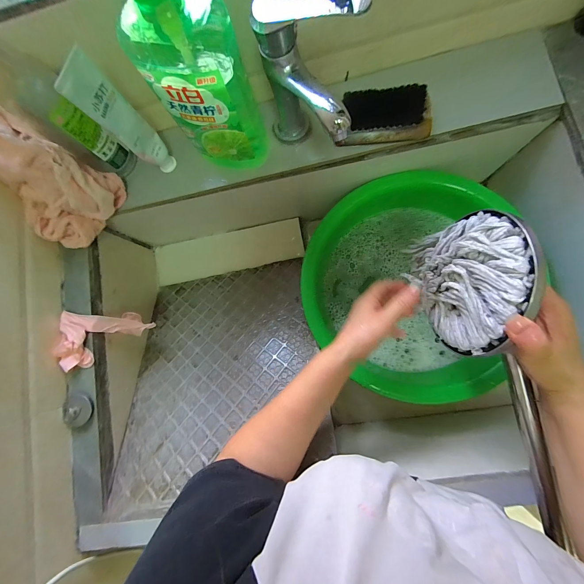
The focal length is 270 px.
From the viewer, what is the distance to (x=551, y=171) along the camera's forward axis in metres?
0.41

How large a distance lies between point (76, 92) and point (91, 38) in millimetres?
95

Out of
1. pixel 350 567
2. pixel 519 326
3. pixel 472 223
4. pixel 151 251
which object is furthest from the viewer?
pixel 151 251

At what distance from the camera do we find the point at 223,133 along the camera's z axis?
33.1 cm

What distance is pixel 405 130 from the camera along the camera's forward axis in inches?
14.36

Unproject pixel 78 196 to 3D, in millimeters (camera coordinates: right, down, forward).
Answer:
(-298, -134, 373)

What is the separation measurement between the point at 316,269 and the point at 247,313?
16.0 cm

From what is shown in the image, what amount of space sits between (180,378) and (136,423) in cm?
9.2

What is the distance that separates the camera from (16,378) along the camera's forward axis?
337 millimetres

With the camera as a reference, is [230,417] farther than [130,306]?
No

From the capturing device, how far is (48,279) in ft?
1.32

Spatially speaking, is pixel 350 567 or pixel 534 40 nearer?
pixel 350 567

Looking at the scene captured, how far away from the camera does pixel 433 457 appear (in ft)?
1.24

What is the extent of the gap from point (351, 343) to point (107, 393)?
0.38m

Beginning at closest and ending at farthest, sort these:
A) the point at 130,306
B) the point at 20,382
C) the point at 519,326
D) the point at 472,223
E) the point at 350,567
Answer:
the point at 350,567
the point at 519,326
the point at 472,223
the point at 20,382
the point at 130,306

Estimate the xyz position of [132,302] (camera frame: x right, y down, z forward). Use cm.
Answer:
(-30.9, 2.1, 51.5)

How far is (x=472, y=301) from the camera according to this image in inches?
10.38

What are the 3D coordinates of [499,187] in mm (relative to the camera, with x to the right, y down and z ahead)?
(416, -209, 533)

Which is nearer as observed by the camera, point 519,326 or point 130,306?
point 519,326

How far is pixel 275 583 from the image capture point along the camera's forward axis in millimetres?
154

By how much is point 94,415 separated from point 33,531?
0.432ft

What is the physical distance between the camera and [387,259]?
0.51 metres

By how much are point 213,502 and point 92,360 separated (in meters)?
0.30
